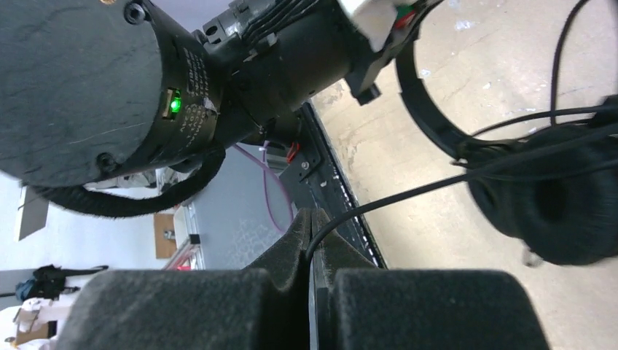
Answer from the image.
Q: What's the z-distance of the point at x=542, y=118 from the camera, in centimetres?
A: Maybe 31 centimetres.
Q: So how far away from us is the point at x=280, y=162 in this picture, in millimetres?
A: The camera is 615 millimetres from the point at x=280, y=162.
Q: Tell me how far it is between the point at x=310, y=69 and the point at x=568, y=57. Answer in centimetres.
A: About 30 centimetres, straight-line.
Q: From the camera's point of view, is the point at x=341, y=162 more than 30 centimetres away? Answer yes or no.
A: Yes
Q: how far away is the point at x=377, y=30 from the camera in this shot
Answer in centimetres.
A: The camera is 11 centimetres from the point at x=377, y=30.
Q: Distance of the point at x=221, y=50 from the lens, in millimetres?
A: Around 133 millimetres.
